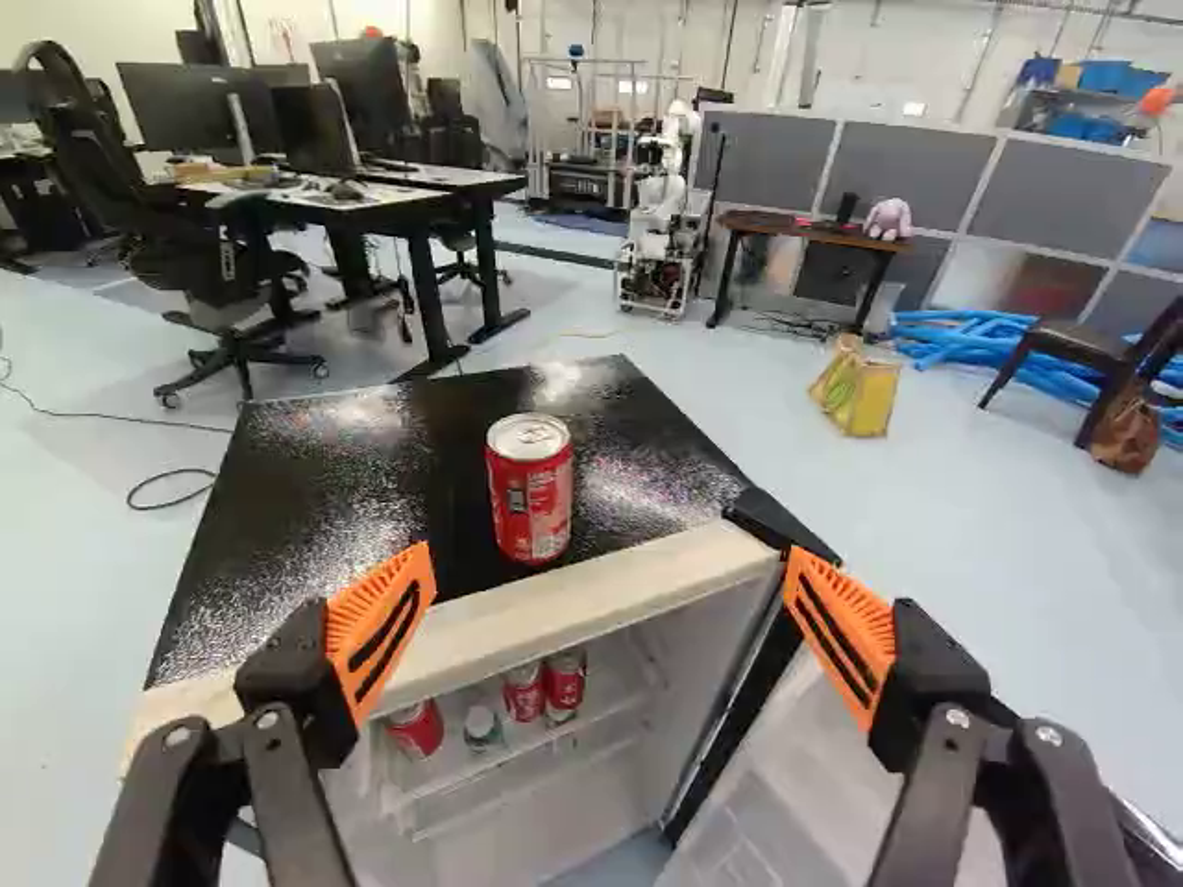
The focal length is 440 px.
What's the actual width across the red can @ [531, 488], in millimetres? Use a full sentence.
Edge to edge, the red can @ [531, 488] spans 56 millimetres.
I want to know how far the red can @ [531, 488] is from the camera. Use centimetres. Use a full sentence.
From the viewpoint of this photo, the red can @ [531, 488] is 29.0 centimetres away.
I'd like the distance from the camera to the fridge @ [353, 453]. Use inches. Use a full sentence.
The depth of the fridge @ [353, 453] is 17.1 inches.
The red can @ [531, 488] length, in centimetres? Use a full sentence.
The actual length of the red can @ [531, 488] is close to 11.3 centimetres.
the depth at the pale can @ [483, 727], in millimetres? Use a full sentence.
The pale can @ [483, 727] lies at roughly 592 millimetres from the camera.
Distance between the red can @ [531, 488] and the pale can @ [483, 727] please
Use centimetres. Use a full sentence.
As the crow flies, the red can @ [531, 488] to the pale can @ [483, 727] is 46.9 centimetres.
